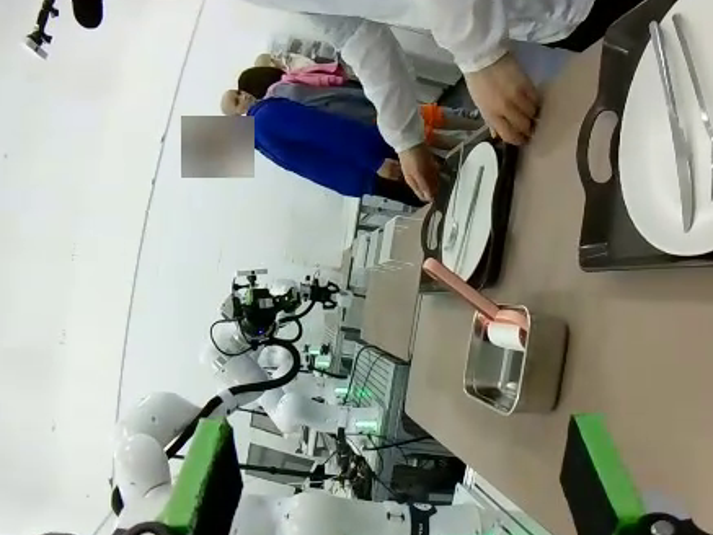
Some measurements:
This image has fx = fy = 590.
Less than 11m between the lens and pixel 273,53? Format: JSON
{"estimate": true}
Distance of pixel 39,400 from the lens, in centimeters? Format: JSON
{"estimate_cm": 447.0}
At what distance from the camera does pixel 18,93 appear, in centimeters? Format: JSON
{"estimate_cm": 440.7}
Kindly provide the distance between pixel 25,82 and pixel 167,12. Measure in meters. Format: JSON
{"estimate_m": 1.381}
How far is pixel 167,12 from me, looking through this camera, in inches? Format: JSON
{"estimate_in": 182.7}
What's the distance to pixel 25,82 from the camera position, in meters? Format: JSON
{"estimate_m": 4.414}
